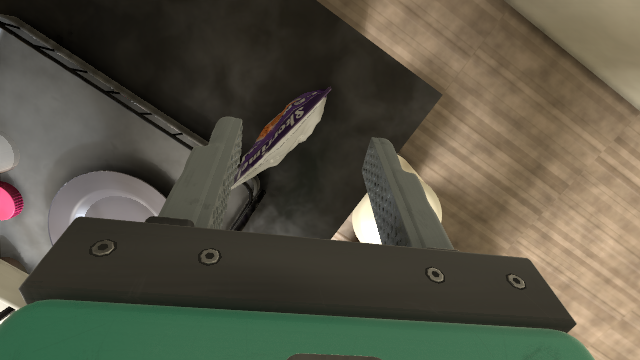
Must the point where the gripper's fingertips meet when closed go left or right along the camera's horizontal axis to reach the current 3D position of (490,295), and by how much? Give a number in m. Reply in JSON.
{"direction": "right", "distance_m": 0.045}

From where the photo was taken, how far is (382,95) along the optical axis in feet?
1.32

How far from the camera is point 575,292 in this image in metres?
1.38

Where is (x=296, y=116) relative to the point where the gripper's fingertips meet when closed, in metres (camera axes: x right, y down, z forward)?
(-0.012, -0.036, 0.114)

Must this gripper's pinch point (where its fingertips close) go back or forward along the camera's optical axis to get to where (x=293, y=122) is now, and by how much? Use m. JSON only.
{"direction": "forward", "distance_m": 0.113}

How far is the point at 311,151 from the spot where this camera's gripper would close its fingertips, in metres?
0.27

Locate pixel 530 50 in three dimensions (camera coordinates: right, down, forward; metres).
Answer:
(0.708, -0.436, 1.129)

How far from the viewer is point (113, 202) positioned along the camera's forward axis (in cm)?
45.0

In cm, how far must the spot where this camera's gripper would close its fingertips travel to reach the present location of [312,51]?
26.6

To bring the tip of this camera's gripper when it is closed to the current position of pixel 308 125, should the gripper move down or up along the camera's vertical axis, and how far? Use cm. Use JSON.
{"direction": "up", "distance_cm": 3.5}

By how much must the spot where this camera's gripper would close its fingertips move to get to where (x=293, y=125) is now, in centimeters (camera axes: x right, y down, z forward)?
(-1.5, -2.8, 11.1)

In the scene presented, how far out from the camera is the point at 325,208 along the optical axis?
0.45 m

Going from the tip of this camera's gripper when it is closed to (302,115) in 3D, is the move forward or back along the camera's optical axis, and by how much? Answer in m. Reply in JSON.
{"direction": "forward", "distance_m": 0.110}

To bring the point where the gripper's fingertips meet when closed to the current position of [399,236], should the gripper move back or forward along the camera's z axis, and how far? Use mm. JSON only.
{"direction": "back", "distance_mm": 51}

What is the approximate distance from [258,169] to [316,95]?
8.8cm

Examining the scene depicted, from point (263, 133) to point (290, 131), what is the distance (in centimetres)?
9.4

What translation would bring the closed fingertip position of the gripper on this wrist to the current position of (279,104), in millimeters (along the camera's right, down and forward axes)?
(-43, -76, 249)

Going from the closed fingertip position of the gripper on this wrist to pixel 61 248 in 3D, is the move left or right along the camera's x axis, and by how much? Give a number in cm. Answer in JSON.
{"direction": "left", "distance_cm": 4.3}

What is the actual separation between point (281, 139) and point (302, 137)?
9.3 cm

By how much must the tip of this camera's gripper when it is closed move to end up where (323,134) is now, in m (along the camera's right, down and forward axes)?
(0.012, -0.040, 0.257)
